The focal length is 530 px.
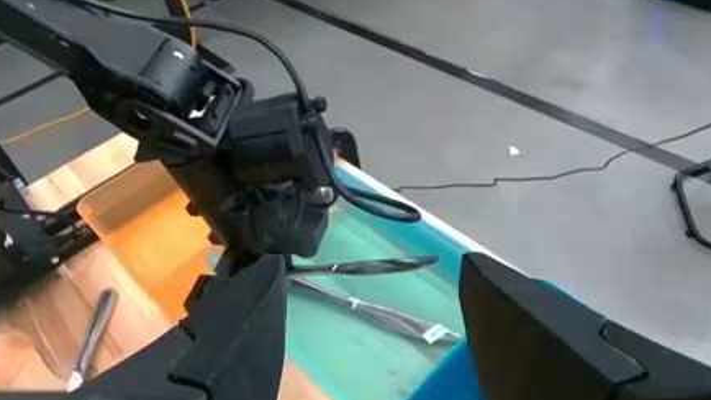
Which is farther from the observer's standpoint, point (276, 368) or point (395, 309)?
point (395, 309)

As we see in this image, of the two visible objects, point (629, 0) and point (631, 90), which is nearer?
point (631, 90)

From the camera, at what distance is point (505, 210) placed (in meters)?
1.77

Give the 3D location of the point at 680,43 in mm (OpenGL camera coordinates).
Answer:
(1410, 681, -2336)

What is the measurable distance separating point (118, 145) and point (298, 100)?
1.638 ft

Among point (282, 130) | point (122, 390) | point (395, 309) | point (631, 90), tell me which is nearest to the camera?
point (122, 390)

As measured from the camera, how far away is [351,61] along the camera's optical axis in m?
2.50

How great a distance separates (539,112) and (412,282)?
5.646 ft

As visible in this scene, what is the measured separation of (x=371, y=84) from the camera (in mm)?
2352

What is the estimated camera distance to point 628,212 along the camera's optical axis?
1.71m

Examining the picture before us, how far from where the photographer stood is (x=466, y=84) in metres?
2.27

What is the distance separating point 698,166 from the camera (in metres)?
1.78

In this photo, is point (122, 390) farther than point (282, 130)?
No

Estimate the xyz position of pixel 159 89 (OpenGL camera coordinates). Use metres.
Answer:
(-0.134, 0.076, -0.355)

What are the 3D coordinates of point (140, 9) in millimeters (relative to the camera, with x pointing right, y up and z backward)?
(-1285, 1138, -3057)

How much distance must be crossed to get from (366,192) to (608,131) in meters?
1.68

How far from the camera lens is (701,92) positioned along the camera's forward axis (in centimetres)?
208.1

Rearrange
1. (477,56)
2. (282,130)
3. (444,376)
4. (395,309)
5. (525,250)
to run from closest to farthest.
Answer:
(282,130), (444,376), (395,309), (525,250), (477,56)

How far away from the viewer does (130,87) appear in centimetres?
35.1

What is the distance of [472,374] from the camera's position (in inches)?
18.83

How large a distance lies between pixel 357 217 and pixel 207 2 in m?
2.94

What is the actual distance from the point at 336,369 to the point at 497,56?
2.16 meters

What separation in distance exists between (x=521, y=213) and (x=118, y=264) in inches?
54.71
